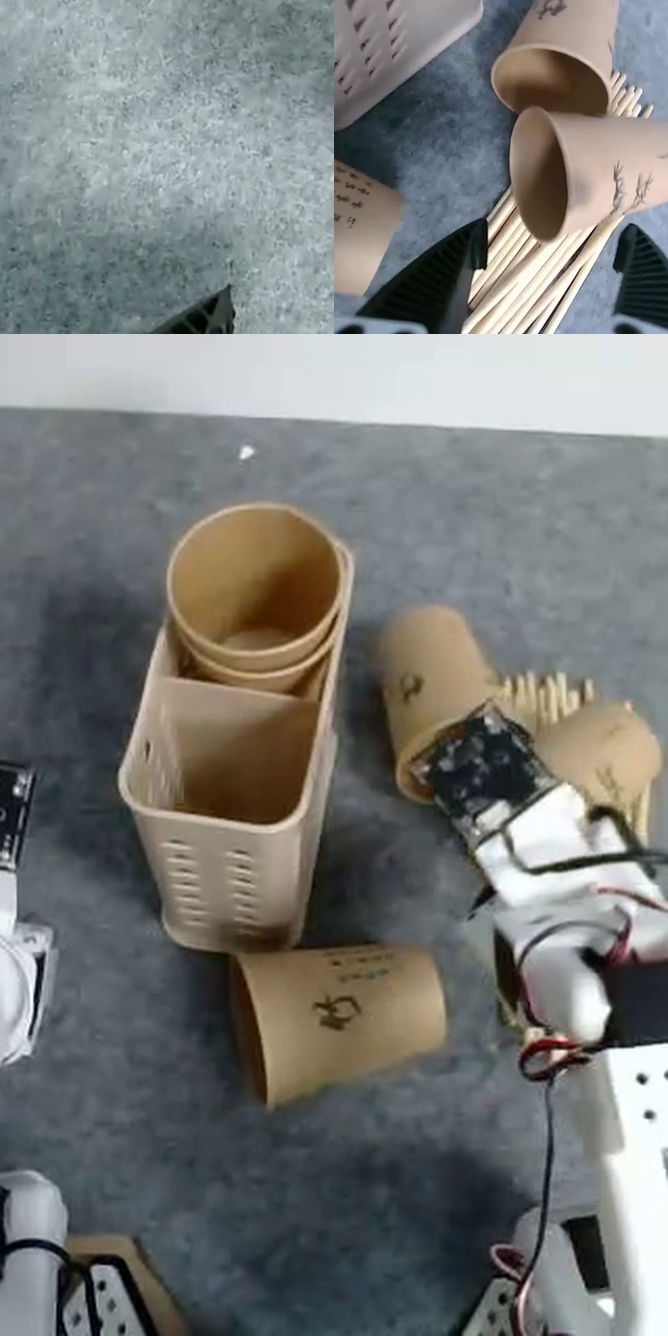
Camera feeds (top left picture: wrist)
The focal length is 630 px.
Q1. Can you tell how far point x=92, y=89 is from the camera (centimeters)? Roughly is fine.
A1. 22 cm.

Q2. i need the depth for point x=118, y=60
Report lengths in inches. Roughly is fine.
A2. 9 in.

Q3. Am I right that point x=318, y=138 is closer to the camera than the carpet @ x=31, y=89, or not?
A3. Yes.

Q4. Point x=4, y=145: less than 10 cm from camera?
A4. No.

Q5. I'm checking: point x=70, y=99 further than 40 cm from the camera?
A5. No.

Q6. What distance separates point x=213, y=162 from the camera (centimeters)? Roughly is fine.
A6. 20 cm.

